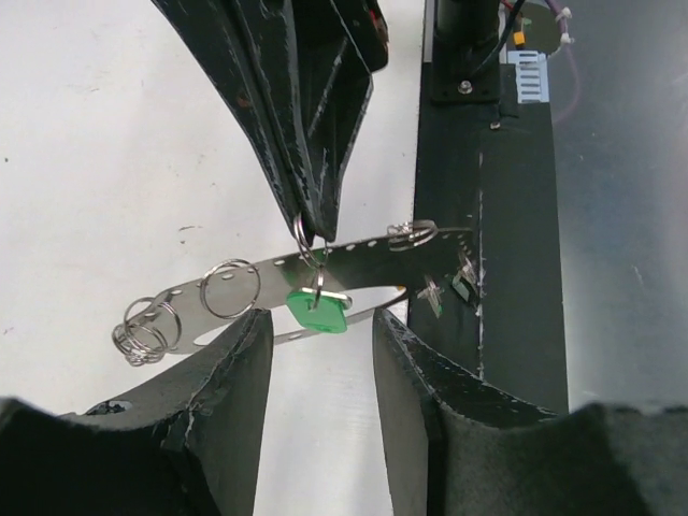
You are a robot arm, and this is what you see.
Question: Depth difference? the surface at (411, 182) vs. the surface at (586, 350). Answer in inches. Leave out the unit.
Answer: 3.2

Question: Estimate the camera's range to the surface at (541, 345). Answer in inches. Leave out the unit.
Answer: 15.3

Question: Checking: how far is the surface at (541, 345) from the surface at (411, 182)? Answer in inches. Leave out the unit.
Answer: 7.5

